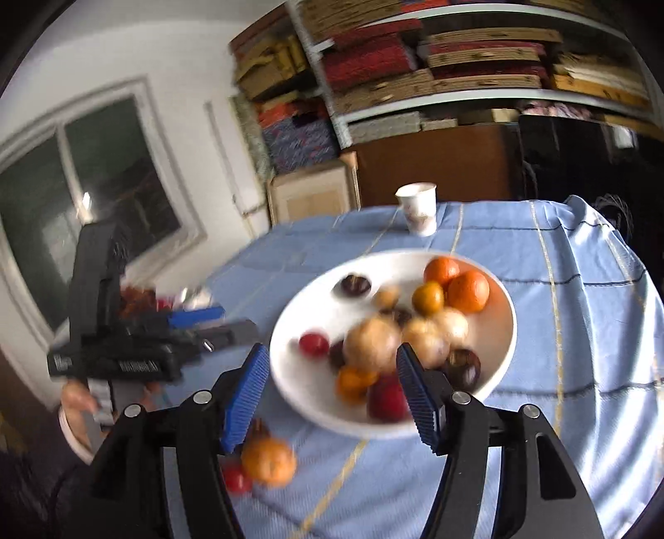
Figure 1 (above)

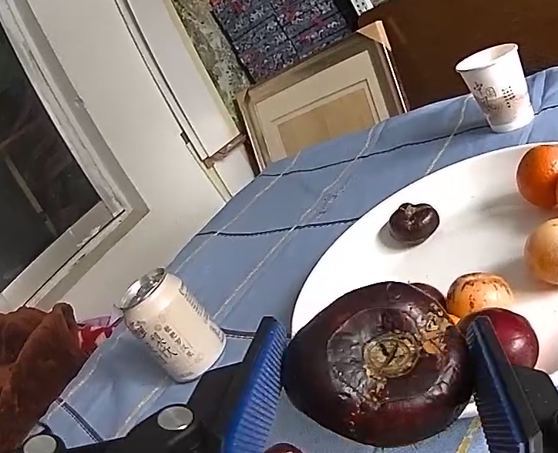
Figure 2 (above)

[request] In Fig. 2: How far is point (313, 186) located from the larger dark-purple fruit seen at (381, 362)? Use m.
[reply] 0.57
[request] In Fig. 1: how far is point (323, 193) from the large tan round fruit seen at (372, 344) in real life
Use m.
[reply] 1.36
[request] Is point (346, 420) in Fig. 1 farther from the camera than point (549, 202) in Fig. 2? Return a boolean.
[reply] False
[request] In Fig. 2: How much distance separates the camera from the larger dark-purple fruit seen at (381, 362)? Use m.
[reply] 0.11
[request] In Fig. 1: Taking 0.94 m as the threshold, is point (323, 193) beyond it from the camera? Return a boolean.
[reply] True
